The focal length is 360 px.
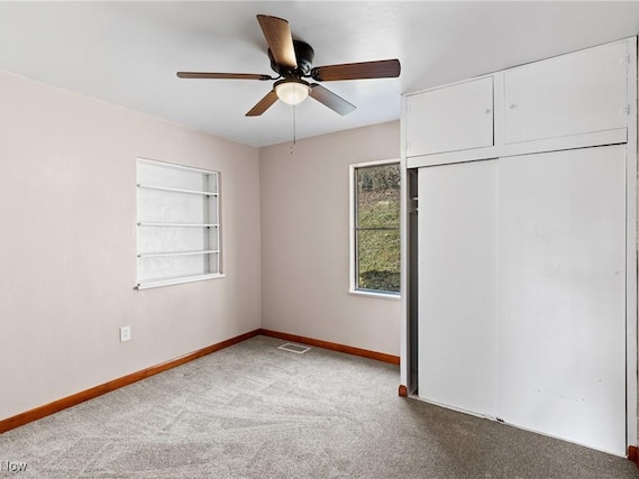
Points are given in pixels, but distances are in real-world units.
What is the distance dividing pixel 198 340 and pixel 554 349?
3168mm

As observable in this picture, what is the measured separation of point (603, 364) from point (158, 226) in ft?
11.8

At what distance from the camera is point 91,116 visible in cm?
288

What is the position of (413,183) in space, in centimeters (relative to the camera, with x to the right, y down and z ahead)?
(78, -46, 295)

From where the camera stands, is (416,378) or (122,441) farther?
(416,378)

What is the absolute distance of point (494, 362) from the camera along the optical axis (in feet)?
8.11

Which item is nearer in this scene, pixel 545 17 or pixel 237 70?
pixel 545 17

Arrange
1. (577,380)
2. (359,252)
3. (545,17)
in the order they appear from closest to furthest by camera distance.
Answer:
(545,17) < (577,380) < (359,252)

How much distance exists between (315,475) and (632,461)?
1.78 meters

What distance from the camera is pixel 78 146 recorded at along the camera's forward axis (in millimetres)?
2808

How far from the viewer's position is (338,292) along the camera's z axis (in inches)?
154

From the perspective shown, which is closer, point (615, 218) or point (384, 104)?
point (615, 218)

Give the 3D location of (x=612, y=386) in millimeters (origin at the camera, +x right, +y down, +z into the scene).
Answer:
(1695, 850, 2064)

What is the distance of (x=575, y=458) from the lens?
2049mm

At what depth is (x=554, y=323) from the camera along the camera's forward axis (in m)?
2.24

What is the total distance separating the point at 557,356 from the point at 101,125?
3723 millimetres

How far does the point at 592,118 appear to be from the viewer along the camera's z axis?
2.11 m

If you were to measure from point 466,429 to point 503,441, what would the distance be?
0.22m

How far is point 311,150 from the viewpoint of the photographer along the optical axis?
4071 millimetres

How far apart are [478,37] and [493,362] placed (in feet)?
6.78

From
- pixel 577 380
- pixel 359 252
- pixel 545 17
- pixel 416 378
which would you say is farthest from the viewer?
pixel 359 252

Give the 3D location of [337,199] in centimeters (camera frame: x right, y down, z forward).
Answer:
(19, -44, 390)

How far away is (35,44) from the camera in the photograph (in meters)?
2.08
